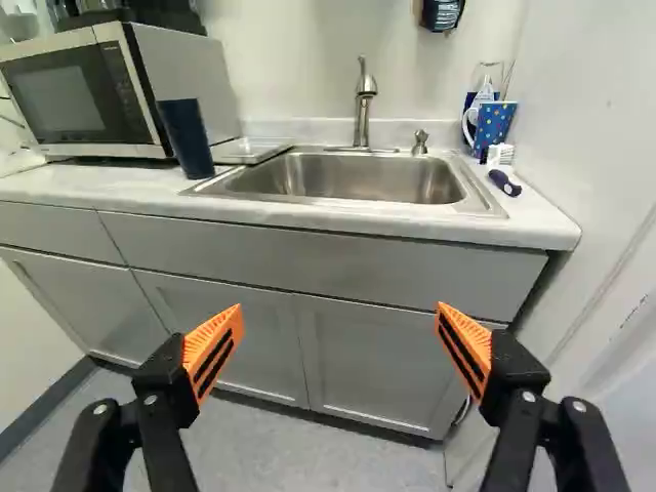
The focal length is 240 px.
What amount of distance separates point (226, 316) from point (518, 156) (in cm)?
72.0

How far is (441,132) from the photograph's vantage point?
2.762 ft

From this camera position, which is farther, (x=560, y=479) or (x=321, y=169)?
(x=321, y=169)

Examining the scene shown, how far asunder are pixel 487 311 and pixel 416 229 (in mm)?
227

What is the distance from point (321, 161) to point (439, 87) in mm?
455

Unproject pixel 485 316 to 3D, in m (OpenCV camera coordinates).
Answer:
(0.288, 0.115, 0.477)

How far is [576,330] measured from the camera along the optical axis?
0.345 meters

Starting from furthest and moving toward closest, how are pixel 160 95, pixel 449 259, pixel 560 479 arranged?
pixel 160 95 → pixel 449 259 → pixel 560 479

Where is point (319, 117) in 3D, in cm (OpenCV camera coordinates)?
(-6.9, -52.4, 91.5)

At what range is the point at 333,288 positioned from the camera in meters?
0.519

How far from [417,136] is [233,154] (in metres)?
0.581

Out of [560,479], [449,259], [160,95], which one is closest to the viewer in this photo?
[560,479]

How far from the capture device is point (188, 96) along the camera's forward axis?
0.687 meters

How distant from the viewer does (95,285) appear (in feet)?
2.375

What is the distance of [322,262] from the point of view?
485 mm

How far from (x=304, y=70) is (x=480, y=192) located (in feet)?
2.480

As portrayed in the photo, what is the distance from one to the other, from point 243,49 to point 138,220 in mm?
742

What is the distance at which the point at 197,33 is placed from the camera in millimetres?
732

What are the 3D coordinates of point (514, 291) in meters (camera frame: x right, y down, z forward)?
(0.313, 0.061, 0.433)

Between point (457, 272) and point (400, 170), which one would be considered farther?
point (400, 170)

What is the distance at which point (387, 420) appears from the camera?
0.795 metres

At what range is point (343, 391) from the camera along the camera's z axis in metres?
0.754

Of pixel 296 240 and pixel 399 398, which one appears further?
pixel 399 398
